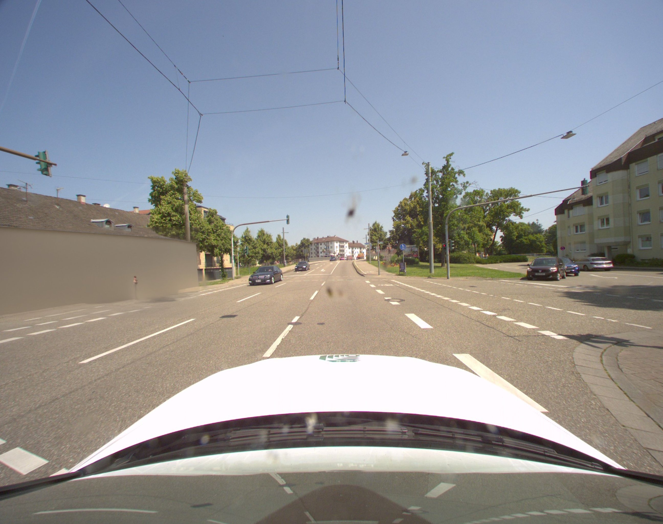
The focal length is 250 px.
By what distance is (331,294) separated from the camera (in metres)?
11.7

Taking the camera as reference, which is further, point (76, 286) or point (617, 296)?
point (76, 286)

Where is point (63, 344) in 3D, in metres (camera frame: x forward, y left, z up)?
(5.45, 5.99, -1.81)

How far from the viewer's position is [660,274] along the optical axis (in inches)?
703

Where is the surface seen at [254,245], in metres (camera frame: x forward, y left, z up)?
(39.91, 13.09, 2.39)

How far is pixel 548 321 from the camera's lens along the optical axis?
602cm

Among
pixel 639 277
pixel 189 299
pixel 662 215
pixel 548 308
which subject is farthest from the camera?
pixel 662 215

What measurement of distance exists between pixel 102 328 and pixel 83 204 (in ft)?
120

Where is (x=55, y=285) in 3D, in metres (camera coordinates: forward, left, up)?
(24.05, 27.21, -2.37)

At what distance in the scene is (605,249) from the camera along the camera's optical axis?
34514mm

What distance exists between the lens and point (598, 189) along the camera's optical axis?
102 feet

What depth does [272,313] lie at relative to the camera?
775cm

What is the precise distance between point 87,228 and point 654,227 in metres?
61.4

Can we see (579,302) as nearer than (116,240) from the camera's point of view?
Yes

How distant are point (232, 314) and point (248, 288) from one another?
9.24 metres

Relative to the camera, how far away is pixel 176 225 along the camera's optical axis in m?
24.0

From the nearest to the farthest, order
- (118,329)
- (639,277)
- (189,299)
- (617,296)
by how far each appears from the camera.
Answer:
(118,329), (617,296), (189,299), (639,277)

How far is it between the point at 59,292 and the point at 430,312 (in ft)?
112

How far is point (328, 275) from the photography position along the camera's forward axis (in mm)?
27243

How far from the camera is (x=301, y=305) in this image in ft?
29.3

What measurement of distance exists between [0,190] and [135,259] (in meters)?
12.5

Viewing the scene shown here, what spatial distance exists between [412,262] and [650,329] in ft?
126

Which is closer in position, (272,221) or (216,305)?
(216,305)
